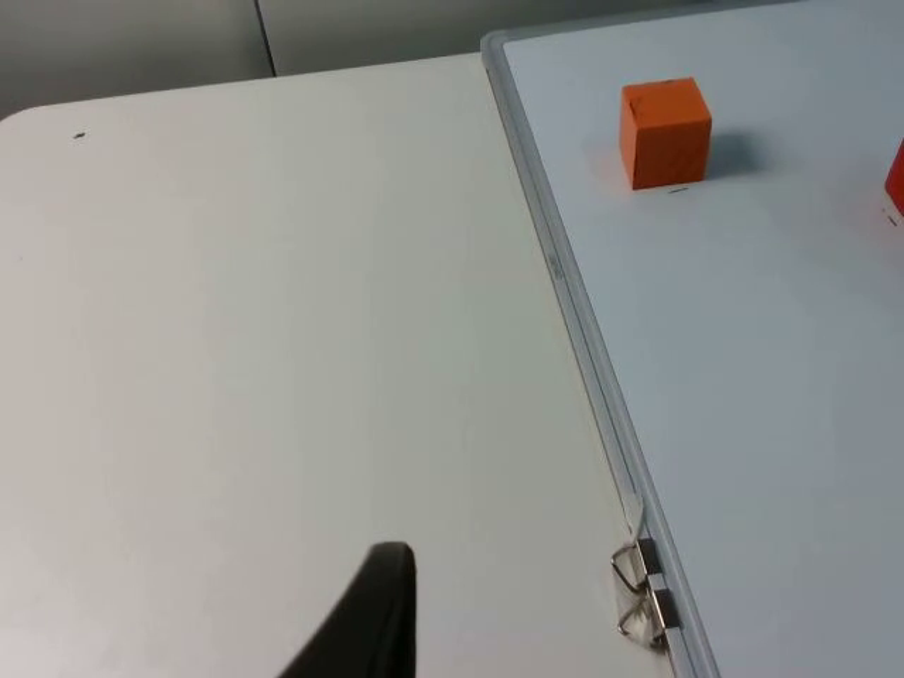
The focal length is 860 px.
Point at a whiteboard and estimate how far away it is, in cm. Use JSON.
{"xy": [745, 290], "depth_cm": 53.4}
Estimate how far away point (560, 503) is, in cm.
45.2
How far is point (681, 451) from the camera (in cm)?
46.1
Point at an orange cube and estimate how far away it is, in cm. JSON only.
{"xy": [667, 120], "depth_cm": 56.5}
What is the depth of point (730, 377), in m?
0.491
